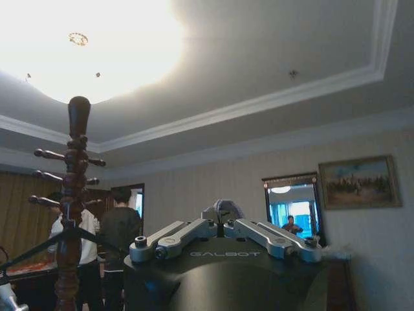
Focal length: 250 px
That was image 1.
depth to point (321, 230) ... 10.4 feet
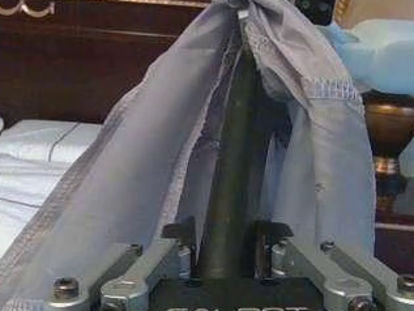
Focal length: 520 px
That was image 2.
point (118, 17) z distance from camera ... 5.7 feet
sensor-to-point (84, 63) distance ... 5.8 feet
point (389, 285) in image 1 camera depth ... 9.0 feet
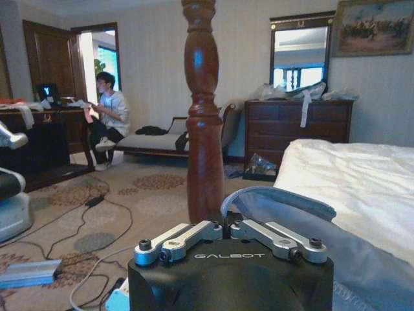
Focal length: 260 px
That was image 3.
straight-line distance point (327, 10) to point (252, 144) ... 6.0 feet
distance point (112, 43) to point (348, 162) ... 13.7 feet
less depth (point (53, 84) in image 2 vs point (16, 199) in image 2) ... Point (16, 199) in image 2
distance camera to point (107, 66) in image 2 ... 5.8 feet
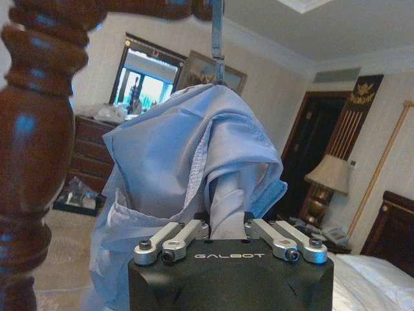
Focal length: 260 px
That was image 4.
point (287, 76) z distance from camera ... 11.8 feet
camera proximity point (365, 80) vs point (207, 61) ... Point (365, 80)
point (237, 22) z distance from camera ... 10.4 feet
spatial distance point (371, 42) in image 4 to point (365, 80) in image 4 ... 1.3 feet
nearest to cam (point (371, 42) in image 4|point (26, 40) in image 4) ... Point (26, 40) in image 4
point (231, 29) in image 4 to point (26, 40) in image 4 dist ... 11.2 feet
